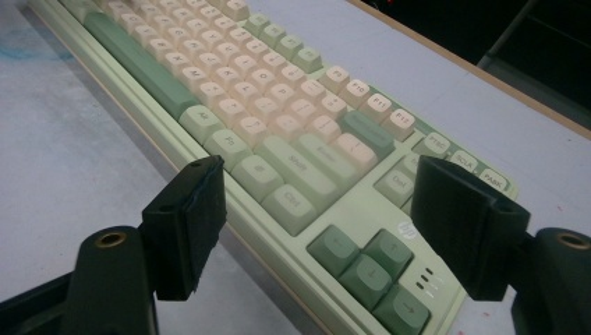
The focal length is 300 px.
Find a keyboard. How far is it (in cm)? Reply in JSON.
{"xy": [229, 91], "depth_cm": 19.3}
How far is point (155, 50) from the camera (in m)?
0.199
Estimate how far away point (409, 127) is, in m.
0.196
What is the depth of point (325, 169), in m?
0.165
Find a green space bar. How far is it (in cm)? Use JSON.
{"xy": [174, 98], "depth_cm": 17.3}
